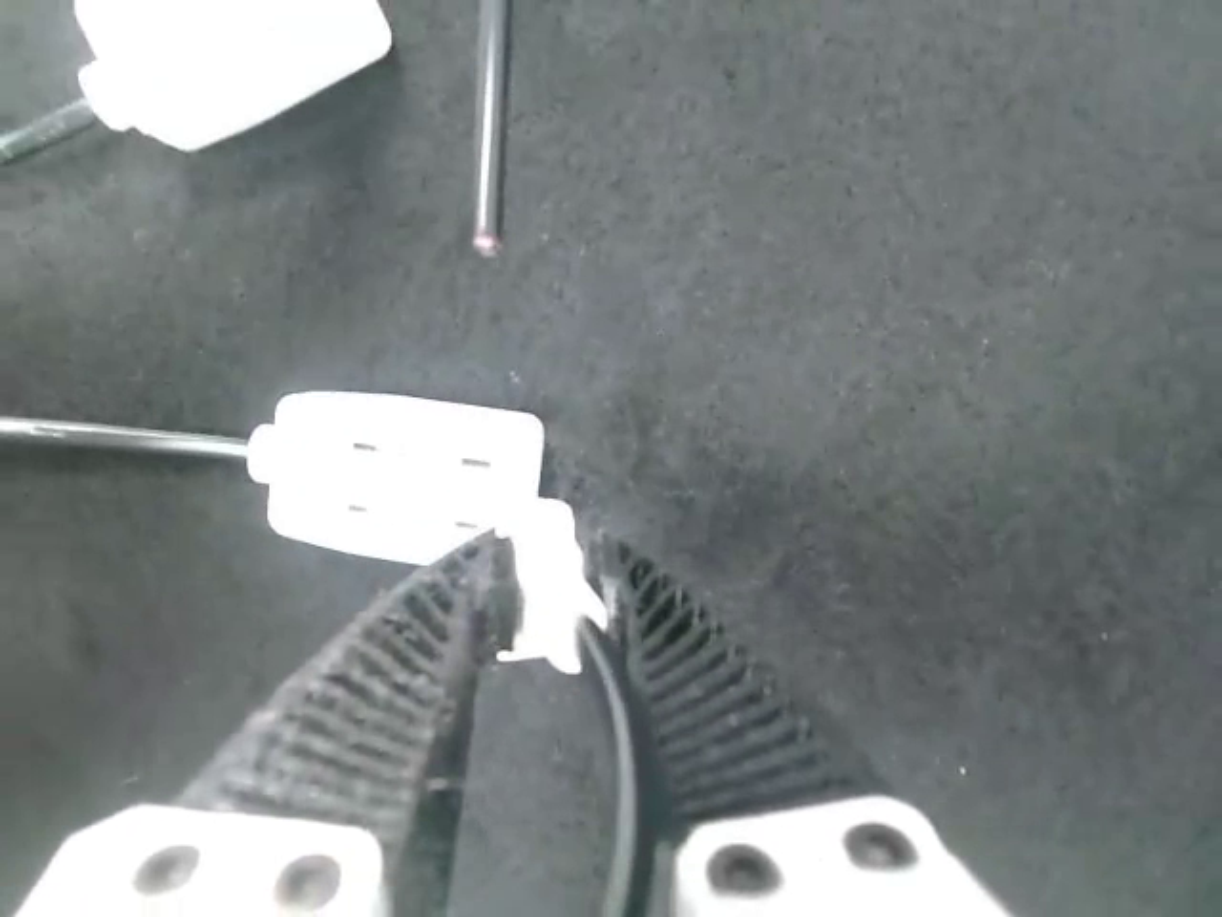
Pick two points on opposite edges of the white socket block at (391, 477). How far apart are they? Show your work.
Real size ≈ 3.0 cm
Endpoints: (381, 557), (403, 396)
Size in the image = √((403 - 381)² + (557 - 396)²) = 162 px
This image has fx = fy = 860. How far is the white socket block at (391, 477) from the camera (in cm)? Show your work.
Distance from the camera = focal length × real size / size in the image = 860 × 3.0 / 162 = 15.9 cm
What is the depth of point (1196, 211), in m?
0.16
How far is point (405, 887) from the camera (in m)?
0.08
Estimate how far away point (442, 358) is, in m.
0.17
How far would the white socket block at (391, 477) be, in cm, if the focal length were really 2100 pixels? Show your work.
Distance from the camera = focal length × real size / size in the image = 2100 × 3.0 / 162 = 38.9 cm
